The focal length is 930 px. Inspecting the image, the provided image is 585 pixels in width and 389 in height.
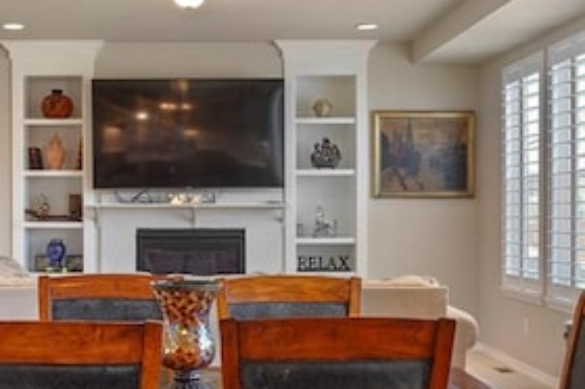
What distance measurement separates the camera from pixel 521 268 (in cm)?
746

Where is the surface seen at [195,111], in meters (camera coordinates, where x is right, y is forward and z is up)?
(-0.83, 7.91, 0.70)

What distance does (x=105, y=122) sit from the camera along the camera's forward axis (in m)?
7.84

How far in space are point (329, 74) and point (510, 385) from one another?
313 centimetres

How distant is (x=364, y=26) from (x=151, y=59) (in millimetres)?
1885

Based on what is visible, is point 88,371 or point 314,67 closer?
point 88,371

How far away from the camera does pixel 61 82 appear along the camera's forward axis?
8.24m

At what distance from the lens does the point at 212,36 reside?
7.95 m

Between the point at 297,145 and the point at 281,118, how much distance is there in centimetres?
50

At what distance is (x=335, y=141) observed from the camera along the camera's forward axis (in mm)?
8507

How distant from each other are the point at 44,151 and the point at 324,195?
8.30 ft

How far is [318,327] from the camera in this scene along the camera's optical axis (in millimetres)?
1755

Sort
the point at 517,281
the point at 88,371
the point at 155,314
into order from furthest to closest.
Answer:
the point at 517,281 > the point at 155,314 > the point at 88,371

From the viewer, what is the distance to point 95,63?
8.05 m

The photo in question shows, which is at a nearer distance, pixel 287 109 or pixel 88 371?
pixel 88 371

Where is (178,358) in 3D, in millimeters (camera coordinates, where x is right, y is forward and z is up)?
(-285, 2310, -410)

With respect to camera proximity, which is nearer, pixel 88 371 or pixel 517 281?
pixel 88 371

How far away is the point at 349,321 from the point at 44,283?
4.94 feet

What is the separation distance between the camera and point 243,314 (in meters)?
3.00

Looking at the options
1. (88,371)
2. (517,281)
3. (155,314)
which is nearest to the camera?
(88,371)

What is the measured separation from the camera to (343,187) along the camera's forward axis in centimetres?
849

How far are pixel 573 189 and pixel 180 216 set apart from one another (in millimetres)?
3308

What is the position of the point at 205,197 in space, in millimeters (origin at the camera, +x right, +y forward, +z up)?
(-753, 8037, -28)
